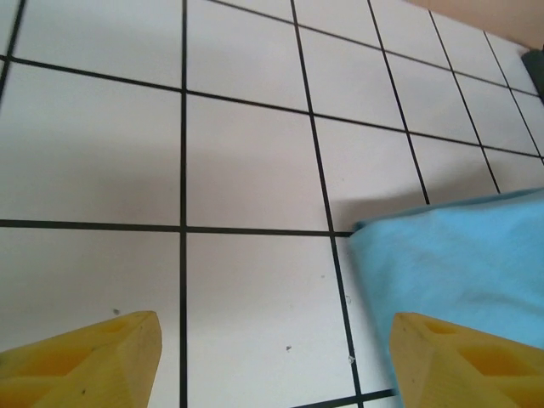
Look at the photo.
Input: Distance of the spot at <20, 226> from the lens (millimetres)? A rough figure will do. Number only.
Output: 163
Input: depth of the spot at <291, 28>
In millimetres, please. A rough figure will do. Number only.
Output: 300
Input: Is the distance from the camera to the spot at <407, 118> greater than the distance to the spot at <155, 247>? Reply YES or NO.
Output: YES
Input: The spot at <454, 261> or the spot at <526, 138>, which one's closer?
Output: spot at <454, 261>
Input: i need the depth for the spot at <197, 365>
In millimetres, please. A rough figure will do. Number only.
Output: 168
